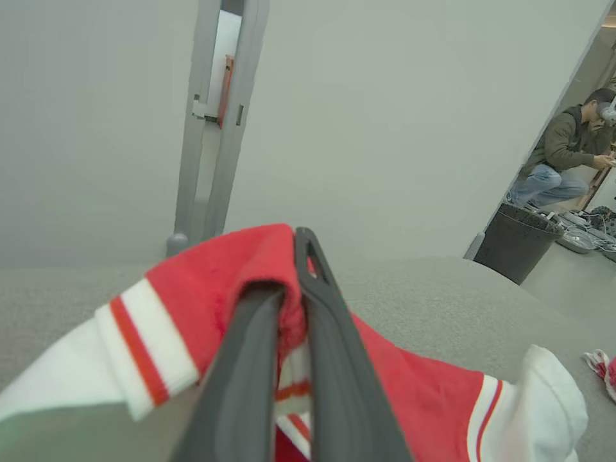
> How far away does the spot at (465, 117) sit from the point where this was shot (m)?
0.819 meters
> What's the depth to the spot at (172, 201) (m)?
0.572 meters
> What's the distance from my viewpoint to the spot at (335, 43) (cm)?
55.4 centimeters
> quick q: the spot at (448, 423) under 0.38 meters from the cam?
Yes
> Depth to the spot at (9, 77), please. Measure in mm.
365 millimeters
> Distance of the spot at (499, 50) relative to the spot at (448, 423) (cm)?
85.8 centimeters
